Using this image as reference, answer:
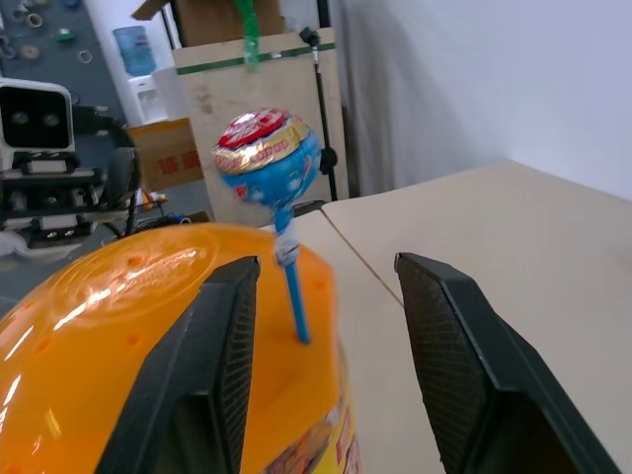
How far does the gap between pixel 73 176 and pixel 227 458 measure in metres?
0.210

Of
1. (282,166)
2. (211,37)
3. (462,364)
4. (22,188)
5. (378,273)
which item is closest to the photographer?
(462,364)

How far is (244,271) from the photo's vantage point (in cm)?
9.2

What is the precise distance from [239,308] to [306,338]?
6.2 cm

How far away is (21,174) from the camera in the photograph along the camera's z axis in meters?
0.205

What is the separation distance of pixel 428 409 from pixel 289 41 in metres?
0.976

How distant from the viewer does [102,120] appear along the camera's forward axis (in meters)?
0.246

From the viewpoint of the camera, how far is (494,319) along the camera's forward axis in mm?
68

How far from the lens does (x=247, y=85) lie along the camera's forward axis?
36.86 inches

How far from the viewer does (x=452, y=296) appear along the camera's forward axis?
2.84 inches

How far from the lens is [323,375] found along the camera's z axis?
122mm

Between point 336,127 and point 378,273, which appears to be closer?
point 378,273

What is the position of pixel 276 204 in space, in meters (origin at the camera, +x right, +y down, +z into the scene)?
(-0.010, -0.009, 0.110)

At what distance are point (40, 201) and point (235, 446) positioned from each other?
200 millimetres

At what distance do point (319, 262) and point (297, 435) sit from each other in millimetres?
72

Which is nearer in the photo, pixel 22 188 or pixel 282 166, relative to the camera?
pixel 282 166

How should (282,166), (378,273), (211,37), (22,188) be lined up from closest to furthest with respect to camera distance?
(282,166) → (22,188) → (378,273) → (211,37)

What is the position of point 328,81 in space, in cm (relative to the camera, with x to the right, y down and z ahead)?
(4.3, -39.1, 97.1)

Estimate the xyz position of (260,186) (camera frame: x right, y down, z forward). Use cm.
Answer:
(-1.4, -1.4, 10.7)

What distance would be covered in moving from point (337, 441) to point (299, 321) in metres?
0.044

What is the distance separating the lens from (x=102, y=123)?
0.246m

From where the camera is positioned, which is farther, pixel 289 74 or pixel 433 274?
pixel 289 74

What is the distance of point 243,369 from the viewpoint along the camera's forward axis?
7.5 cm
